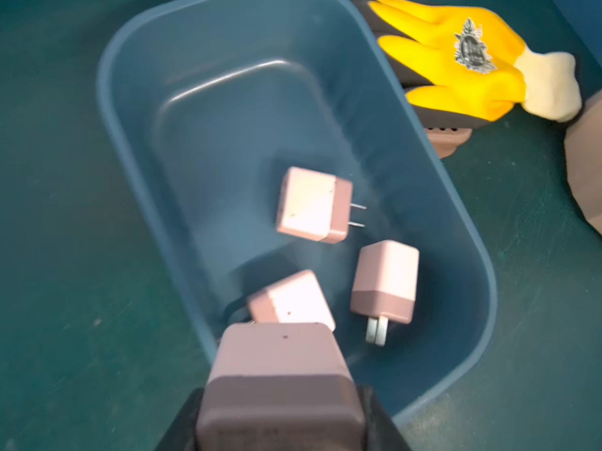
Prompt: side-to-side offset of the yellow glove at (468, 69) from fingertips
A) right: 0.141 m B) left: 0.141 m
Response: A

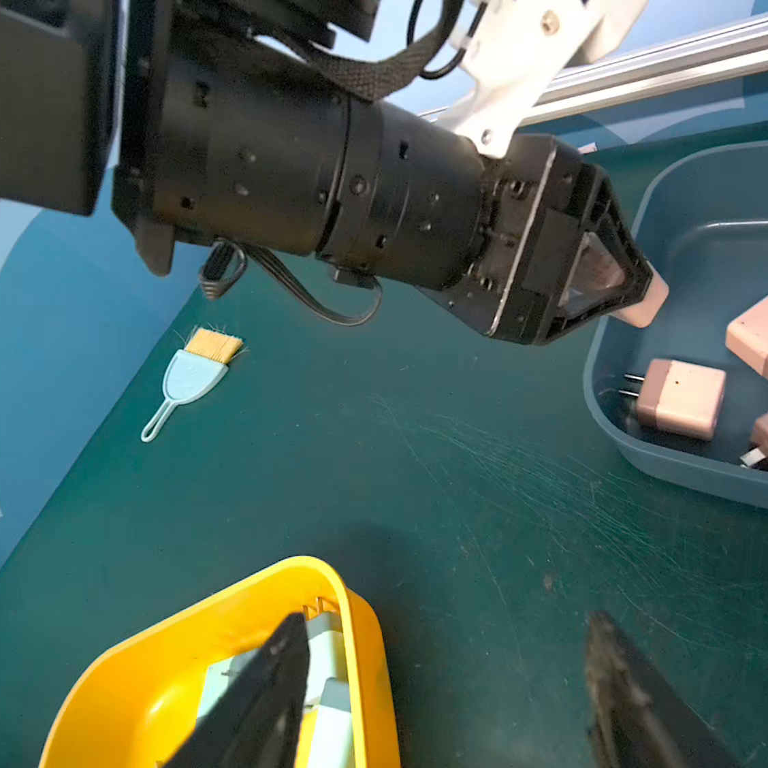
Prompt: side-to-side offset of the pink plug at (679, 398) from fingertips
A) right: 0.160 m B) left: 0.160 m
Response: A

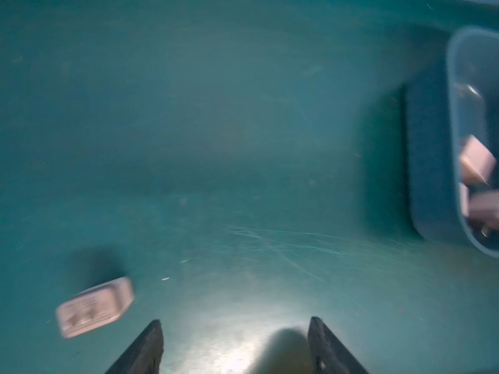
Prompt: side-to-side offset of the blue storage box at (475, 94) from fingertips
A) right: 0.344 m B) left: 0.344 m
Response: A

